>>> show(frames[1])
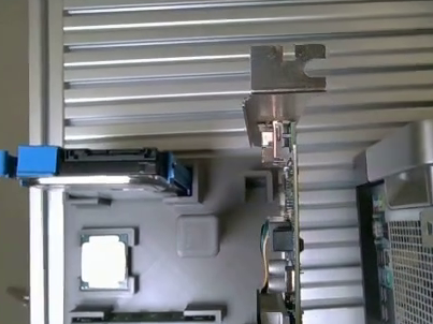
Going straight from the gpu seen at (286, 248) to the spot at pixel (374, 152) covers 9.2in.
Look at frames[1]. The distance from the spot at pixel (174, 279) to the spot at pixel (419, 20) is 14.9in.
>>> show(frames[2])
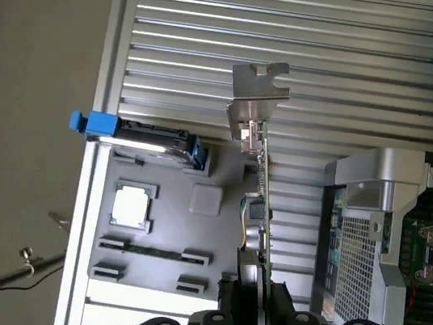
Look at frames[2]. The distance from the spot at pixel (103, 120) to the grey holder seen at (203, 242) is 8.6in.
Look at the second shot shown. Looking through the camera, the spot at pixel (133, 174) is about 17.3in away.
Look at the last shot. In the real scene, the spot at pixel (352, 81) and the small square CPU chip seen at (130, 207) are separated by 14.0in, point to point.
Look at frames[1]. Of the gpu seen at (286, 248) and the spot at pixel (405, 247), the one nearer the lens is the gpu seen at (286, 248).
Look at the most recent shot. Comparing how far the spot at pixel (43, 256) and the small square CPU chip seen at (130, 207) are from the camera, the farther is the spot at pixel (43, 256).
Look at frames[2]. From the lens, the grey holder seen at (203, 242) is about 16.8in away.
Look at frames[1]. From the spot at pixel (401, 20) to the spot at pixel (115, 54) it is 12.2in.
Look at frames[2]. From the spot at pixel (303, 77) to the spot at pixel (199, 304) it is 13.7in.
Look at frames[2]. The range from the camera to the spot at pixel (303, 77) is 18.0in.
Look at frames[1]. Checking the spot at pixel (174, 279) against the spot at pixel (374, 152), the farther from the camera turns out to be the spot at pixel (174, 279).
